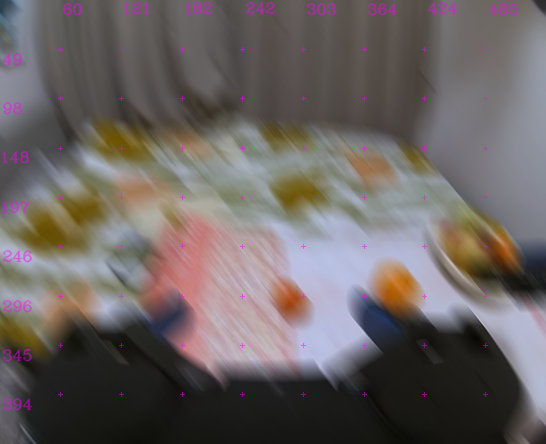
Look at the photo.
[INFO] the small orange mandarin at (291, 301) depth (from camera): 30 centimeters.
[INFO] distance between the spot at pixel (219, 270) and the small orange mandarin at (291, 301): 12 centimeters.
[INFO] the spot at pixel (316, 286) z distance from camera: 35 centimeters.
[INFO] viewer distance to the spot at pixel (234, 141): 108 centimeters.
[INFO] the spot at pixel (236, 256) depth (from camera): 39 centimeters.
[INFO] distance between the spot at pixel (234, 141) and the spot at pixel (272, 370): 99 centimeters.
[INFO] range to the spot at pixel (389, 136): 147 centimeters.
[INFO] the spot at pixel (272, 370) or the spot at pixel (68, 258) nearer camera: The spot at pixel (272, 370).
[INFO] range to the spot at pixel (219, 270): 37 centimeters.
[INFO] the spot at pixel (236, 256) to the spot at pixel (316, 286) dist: 13 centimeters.
